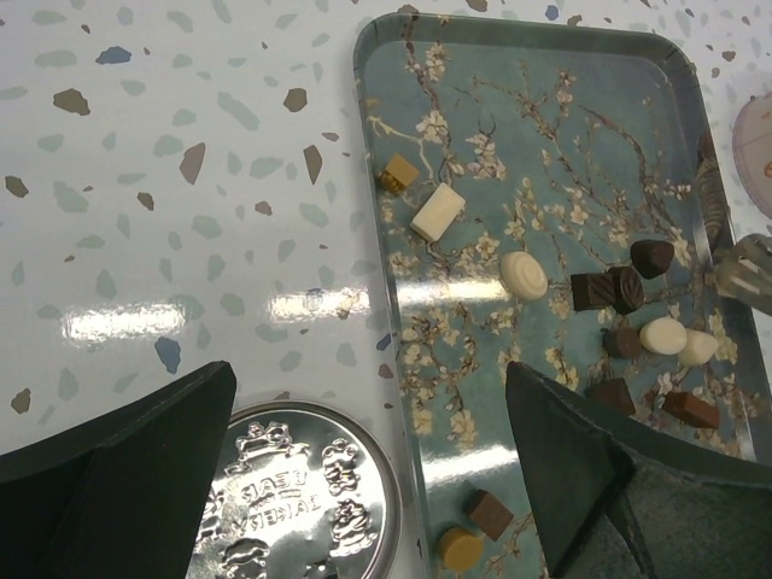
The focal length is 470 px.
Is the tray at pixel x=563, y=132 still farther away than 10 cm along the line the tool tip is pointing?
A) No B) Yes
B
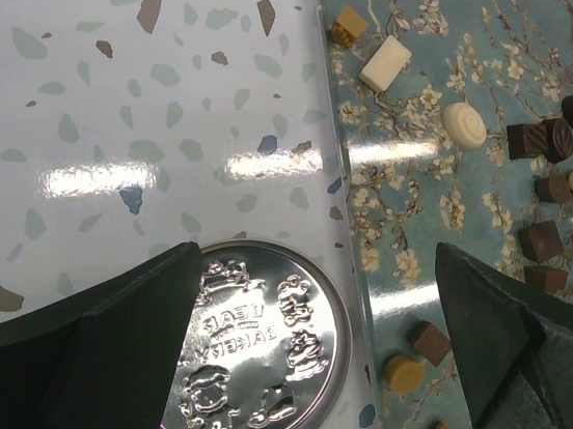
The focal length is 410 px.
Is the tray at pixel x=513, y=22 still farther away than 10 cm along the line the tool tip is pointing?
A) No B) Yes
B
